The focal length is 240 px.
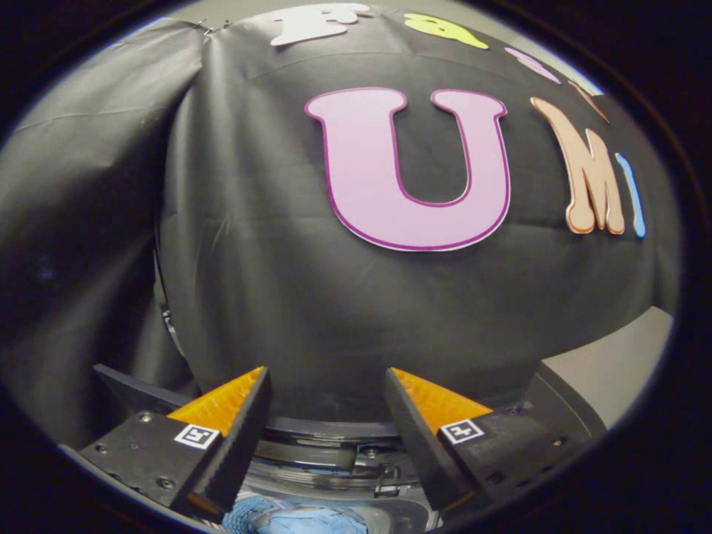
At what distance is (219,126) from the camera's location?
11.28 inches

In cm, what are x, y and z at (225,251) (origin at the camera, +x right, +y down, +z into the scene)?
(-18.1, -2.6, 30.5)

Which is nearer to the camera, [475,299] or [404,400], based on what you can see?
[404,400]

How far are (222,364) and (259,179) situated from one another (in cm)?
32.7

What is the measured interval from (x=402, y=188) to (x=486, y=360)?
11.26 inches

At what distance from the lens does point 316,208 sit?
0.962 feet

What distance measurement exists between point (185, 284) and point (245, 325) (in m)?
0.13

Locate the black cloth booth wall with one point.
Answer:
(73, 245)

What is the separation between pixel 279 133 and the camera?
29.1 cm

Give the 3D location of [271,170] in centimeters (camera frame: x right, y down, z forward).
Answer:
(-11.2, -15.4, 29.4)

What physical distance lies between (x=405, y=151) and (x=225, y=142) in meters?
0.27

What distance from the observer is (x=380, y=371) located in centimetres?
29.3

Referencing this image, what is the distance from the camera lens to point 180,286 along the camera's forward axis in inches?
12.20

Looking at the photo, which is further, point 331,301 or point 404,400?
point 331,301

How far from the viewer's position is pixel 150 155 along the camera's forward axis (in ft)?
0.80

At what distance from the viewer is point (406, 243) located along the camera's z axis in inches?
11.17

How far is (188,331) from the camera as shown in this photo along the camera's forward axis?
0.31m
